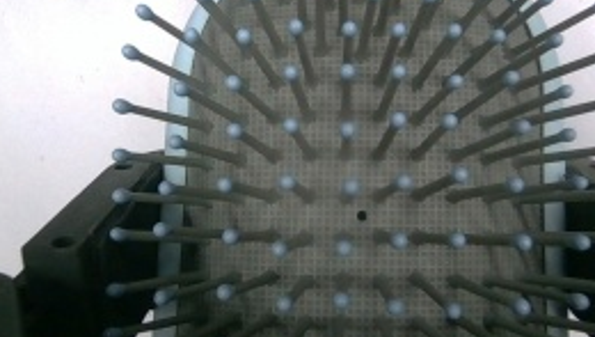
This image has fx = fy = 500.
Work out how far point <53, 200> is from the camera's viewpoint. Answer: Close to 17.2cm.
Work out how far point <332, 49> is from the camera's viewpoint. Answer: Close to 8.2cm.
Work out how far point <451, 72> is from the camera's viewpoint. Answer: Close to 8.2cm.
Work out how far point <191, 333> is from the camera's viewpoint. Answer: Close to 8.1cm.
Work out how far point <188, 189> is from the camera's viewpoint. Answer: Close to 8.4cm.
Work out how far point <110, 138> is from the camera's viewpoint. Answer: Close to 17.1cm.
